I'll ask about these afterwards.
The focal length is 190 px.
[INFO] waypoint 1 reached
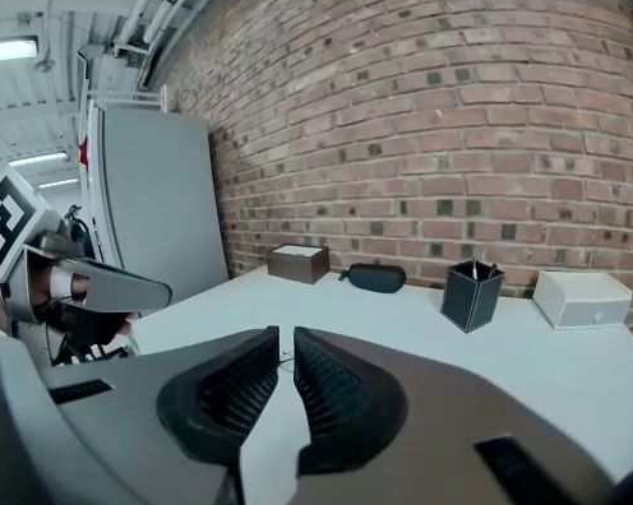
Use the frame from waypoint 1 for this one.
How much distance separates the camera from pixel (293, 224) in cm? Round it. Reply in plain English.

The depth is 75cm.

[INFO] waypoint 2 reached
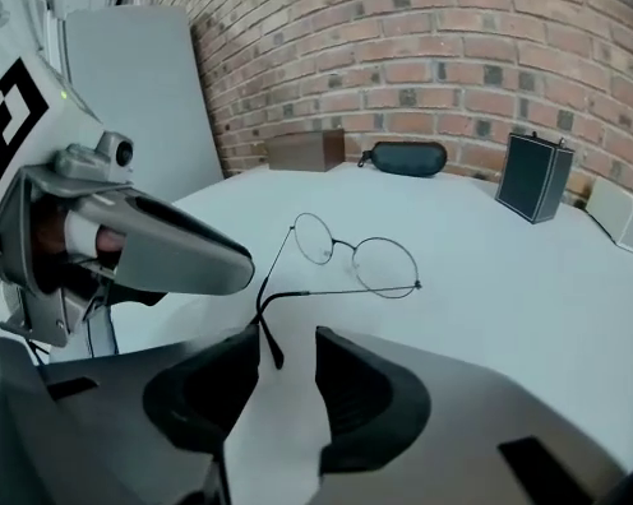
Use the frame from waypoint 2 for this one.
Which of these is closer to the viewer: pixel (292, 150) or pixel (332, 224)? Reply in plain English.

That's pixel (332, 224).

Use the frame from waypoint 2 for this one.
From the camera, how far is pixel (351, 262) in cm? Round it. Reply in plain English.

21cm, roughly.

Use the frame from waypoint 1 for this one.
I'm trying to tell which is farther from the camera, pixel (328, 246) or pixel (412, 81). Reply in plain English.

My answer is pixel (328, 246).

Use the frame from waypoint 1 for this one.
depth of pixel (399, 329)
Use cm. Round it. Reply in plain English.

40cm from the camera.

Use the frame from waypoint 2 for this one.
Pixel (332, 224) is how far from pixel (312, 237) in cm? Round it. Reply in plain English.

It comes to 4cm.

